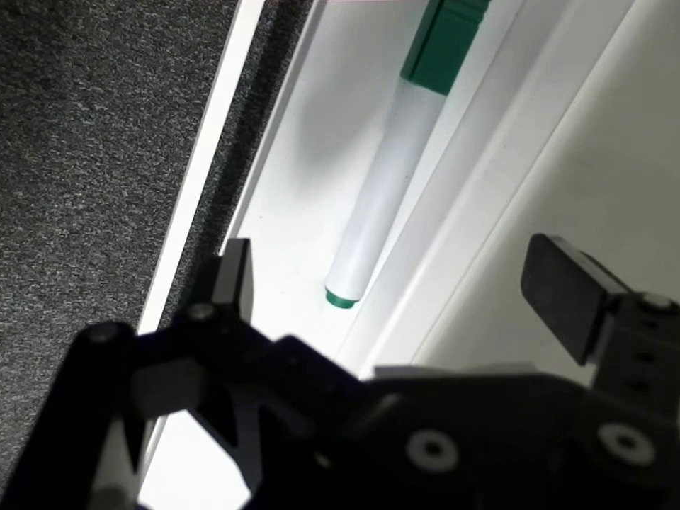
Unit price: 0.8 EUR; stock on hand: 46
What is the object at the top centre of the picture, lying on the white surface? It is a marker with a white body and a green cap.
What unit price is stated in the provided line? 0.8 EUR
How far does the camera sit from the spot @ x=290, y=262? About 19.9 centimeters
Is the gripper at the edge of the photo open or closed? It is open.
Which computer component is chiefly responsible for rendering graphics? The graphics processing unit (GPU).
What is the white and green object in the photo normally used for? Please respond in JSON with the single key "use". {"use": "writing or drawing"}
